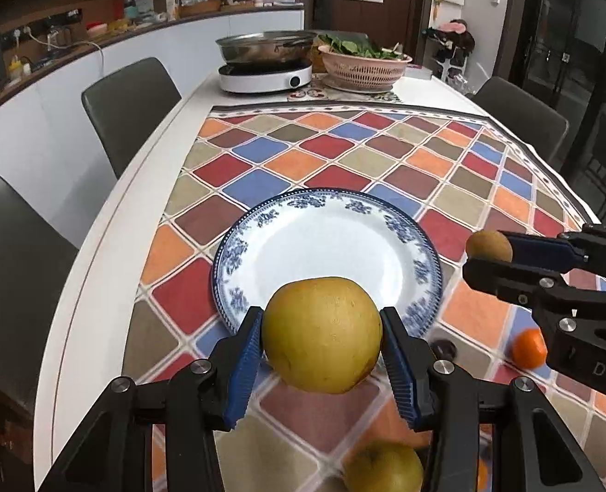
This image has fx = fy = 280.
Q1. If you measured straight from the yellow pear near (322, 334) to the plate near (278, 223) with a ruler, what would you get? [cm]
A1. Approx. 22.7 cm.

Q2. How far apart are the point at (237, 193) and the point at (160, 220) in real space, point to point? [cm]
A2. Approx. 10.5 cm.

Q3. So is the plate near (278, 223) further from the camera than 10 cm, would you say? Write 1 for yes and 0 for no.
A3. 1

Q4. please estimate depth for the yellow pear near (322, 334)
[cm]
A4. Approx. 8.8 cm.

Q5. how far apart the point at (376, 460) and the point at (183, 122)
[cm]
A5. Approx. 63.6 cm.

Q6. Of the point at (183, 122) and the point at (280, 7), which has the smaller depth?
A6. The point at (183, 122).

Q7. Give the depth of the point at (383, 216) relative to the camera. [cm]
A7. Approx. 30.7 cm.

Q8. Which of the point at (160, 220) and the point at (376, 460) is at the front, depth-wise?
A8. The point at (376, 460).

